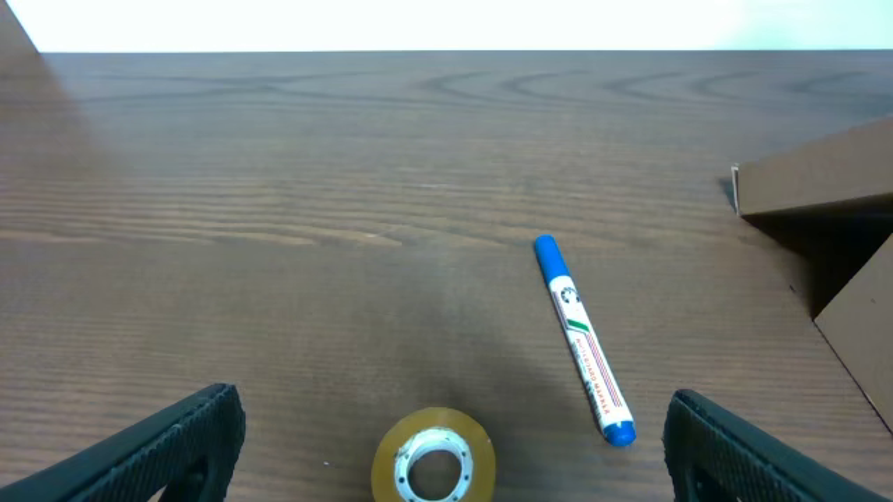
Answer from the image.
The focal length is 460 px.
Centering the claw on the tape roll at pixel (436, 430) means moving it 0.6 cm to the left and 9.9 cm down.
To bring the tool in line with the marker at pixel (603, 389), nudge it right.
Counting only the direction the gripper points, the tape roll at pixel (436, 430) is ahead of the jaw tips by 8.6 cm.
The forward distance from the fingertips along the tool axis to the marker at pixel (603, 389) is 10.6 cm.
